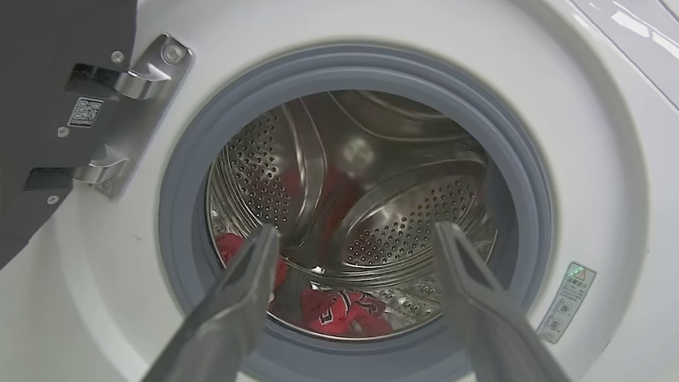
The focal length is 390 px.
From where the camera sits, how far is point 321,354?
0.440 m

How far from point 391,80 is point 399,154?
415 millimetres

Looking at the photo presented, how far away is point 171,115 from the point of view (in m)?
0.320

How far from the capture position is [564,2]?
0.843 ft

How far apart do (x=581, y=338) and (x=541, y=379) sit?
14.44 inches

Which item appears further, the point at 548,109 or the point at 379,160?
the point at 379,160

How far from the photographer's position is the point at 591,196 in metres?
0.311

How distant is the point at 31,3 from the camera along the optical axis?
0.634ft

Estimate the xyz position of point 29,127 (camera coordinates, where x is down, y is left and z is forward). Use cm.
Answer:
(-3.6, 17.5, 23.3)

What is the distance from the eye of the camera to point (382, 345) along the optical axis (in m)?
0.454

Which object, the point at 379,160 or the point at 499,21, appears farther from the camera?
the point at 379,160

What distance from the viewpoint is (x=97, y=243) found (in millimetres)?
360

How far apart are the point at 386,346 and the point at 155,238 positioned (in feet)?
0.893

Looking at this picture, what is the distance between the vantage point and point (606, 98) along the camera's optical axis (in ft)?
0.915

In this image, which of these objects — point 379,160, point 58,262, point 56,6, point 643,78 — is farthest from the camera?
point 379,160

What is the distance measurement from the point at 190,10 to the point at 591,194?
1.107 feet

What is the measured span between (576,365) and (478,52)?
0.301 meters

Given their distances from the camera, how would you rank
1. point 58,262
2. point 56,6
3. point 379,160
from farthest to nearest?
point 379,160, point 58,262, point 56,6

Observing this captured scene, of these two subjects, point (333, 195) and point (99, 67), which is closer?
point (99, 67)

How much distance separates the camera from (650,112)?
10.76 inches

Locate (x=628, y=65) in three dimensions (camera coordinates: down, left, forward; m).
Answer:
(-0.088, -0.201, 0.265)

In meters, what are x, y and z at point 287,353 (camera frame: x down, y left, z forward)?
(0.174, 0.055, 0.418)

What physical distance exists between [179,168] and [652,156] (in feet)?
1.205
